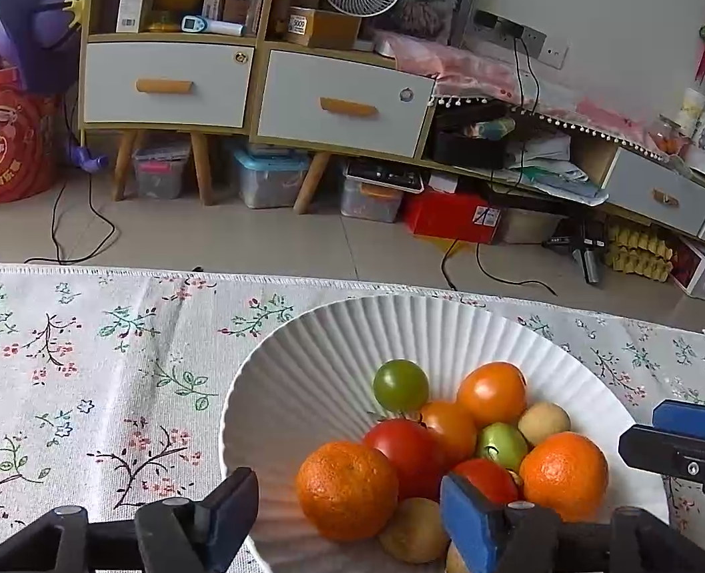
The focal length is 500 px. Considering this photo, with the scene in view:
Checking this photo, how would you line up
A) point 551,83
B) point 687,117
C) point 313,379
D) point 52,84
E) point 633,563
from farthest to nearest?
point 687,117 → point 551,83 → point 52,84 → point 313,379 → point 633,563

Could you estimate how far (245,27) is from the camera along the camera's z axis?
0.921 metres

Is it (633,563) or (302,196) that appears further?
(302,196)

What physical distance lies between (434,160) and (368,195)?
17.9 centimetres

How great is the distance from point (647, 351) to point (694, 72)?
4.963 feet

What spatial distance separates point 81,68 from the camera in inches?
33.92

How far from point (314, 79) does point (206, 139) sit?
0.274 m

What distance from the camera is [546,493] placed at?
18.0 cm

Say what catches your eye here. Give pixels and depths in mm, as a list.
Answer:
- green tomato (399,385): 226 mm
- floral tablecloth (31,391): 217 mm
- small green fruit (503,445): 210 mm
- white ribbed bowl (578,371): 258 mm

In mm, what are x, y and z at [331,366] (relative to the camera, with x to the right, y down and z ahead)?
(-10, 39, 241)

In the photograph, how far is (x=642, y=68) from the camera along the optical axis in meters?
1.281

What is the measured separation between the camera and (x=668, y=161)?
118.4 centimetres

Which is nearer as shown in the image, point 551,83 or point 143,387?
point 143,387

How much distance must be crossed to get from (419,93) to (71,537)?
1085mm

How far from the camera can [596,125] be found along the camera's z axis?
1.121m

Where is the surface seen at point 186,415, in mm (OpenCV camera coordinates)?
(-83, 62, 231)

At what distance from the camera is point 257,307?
31.3 centimetres

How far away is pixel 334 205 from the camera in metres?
1.246
